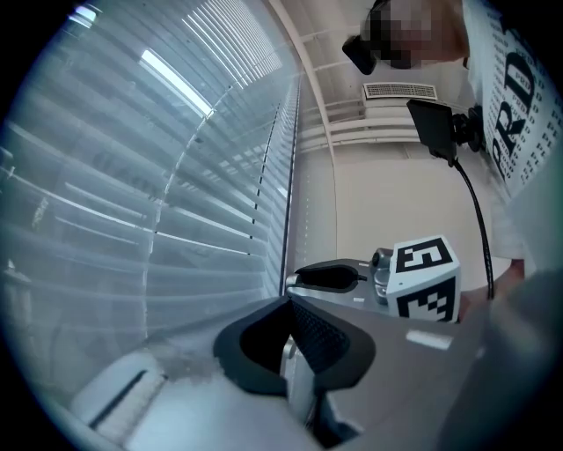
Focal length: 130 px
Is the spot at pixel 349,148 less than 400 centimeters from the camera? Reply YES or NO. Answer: YES
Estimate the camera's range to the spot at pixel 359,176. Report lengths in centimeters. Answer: approximately 160.5 centimeters
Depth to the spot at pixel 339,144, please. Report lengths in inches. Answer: approximately 61.5 inches
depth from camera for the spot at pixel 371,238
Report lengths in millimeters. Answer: approximately 1316 millimeters
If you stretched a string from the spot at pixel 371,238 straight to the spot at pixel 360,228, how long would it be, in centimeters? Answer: approximately 16.9 centimeters
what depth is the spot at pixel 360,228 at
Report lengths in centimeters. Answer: approximately 140.2 centimeters
